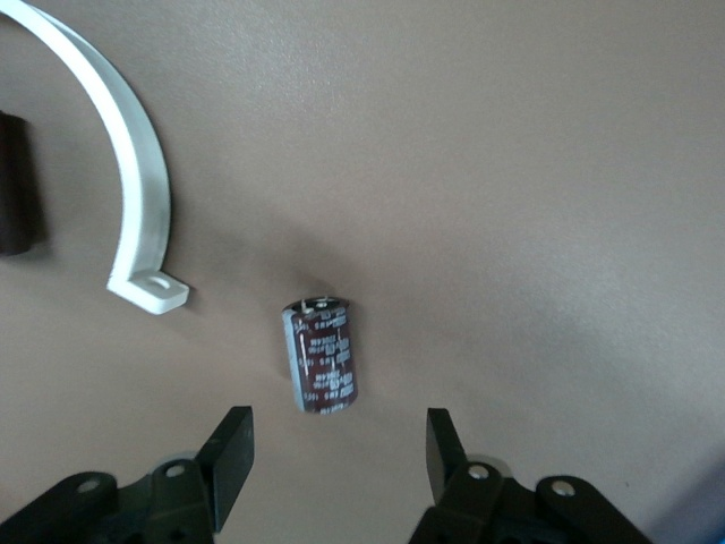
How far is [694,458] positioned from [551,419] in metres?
0.084

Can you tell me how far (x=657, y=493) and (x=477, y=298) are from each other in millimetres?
154

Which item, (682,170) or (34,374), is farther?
(34,374)

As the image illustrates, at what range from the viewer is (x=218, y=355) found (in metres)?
0.215

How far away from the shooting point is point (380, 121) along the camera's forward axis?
0.189 meters

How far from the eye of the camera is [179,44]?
18.1cm

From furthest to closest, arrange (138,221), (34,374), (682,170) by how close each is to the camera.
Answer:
(34,374) → (682,170) → (138,221)

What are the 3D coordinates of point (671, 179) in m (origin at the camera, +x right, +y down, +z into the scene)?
(0.138, -0.044, 0.197)

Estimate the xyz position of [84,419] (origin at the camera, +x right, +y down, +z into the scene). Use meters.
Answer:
(-0.144, 0.073, 0.222)

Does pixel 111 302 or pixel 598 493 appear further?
pixel 111 302

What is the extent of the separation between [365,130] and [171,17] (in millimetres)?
91

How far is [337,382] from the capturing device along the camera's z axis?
0.191m

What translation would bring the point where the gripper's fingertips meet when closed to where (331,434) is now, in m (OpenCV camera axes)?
(-0.008, 0.019, 0.062)

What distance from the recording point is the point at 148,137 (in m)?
0.181

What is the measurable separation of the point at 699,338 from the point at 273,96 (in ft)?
0.765

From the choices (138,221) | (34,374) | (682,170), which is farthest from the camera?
(34,374)

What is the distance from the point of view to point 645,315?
0.213m

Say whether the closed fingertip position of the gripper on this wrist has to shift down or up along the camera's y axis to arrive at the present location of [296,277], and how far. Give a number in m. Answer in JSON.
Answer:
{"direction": "up", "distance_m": 0.062}

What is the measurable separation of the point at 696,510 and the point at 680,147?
0.646 ft

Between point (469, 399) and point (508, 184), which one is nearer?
point (508, 184)

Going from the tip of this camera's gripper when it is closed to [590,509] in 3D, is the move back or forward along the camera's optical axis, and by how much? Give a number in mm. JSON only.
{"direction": "back", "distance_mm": 67}

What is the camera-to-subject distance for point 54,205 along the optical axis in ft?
0.645

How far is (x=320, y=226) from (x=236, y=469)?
0.350 feet

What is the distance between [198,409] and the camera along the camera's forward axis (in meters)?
0.222

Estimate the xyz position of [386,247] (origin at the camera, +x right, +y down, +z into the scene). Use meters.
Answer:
(0.010, -0.014, 0.203)

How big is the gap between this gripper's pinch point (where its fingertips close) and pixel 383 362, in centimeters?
6.0

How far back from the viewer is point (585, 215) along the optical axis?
0.200 metres
